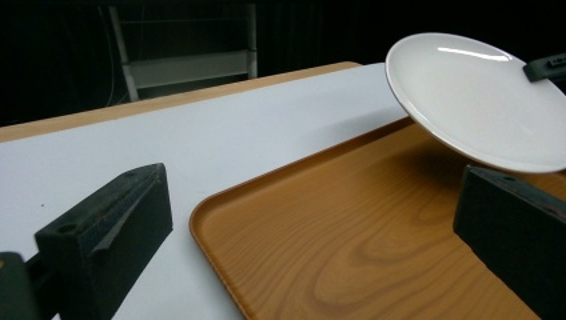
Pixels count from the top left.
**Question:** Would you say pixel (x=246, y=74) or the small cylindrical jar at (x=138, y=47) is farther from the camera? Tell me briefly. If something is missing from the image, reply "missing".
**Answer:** missing

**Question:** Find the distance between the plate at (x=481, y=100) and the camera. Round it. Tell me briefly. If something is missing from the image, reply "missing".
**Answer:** The depth of the plate at (x=481, y=100) is 32cm.

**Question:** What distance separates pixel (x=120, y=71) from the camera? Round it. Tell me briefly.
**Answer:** By my estimate, pixel (x=120, y=71) is 149cm from the camera.

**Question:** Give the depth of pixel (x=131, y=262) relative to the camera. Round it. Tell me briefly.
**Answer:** The estimated depth of pixel (x=131, y=262) from the camera is 7cm.

